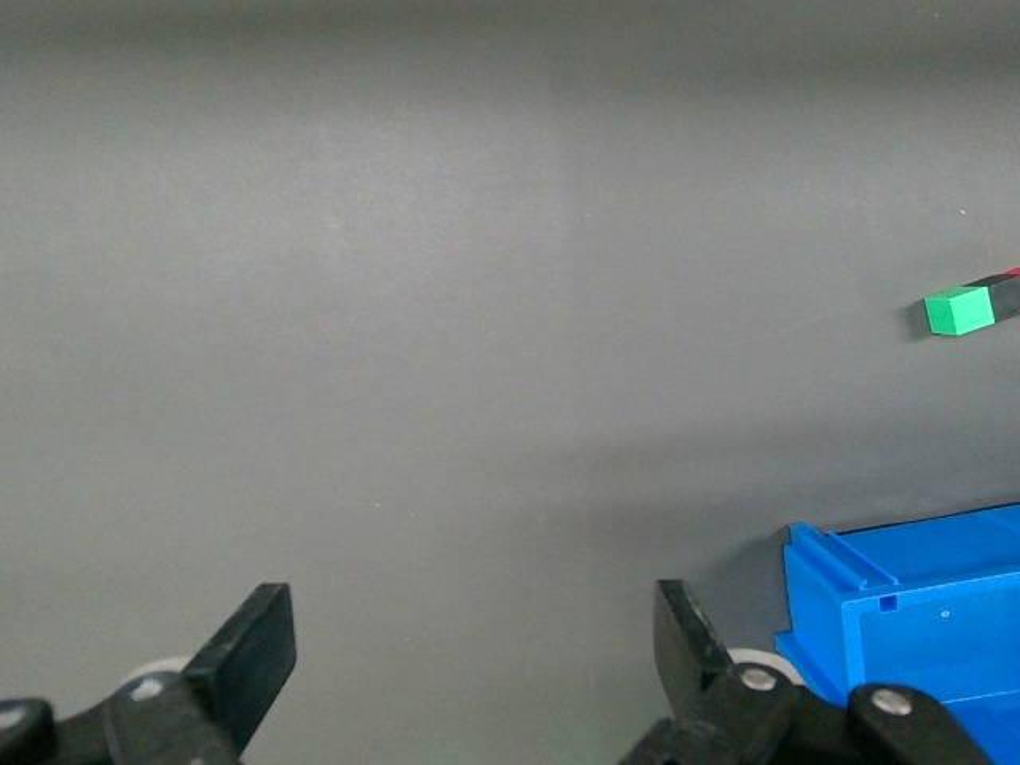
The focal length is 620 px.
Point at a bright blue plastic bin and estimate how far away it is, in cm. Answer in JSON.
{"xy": [947, 622], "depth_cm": 62.0}
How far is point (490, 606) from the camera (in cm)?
62.1
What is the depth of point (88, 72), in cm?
54.2
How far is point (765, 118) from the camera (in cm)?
55.4
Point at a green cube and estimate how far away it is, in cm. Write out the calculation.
Location: (958, 311)
Endpoints: (952, 289), (967, 332)
Apparent size = sqrt((967 - 952)^2 + (332 - 289)^2) = 46 px
Real size ≈ 4.2 cm
Distance = focal length * real size / apparent size = 620 * 4.2 / 46 = 56.6 cm
